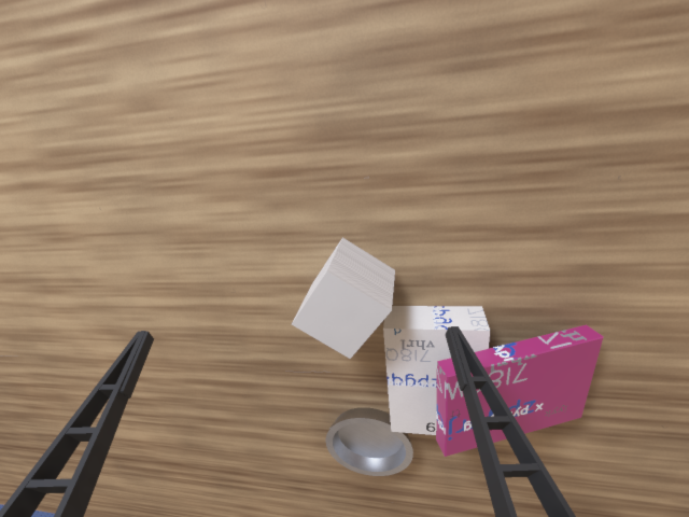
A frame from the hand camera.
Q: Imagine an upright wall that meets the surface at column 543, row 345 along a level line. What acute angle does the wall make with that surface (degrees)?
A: 1°
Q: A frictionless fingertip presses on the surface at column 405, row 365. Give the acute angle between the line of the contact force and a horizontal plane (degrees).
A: 90°
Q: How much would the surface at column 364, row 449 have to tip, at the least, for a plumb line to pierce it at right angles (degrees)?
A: 1°
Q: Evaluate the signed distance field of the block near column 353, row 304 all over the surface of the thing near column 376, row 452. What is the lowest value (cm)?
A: 7.1 centimeters
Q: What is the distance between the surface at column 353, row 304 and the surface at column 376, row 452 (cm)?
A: 15.1 centimeters
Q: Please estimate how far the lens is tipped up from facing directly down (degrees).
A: 28°
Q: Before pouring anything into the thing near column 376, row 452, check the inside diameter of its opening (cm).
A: 4.9 centimeters
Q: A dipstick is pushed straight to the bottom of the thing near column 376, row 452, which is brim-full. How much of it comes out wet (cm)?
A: 0.8 centimeters
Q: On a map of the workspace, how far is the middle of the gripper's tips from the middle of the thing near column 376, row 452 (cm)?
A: 13.7 centimeters
